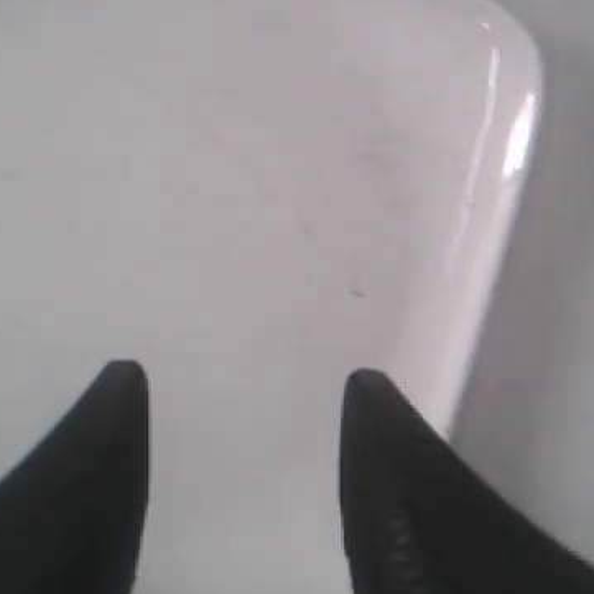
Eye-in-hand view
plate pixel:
(150, 140)
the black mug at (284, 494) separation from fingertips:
not in view
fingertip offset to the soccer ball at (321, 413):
soccer ball not visible
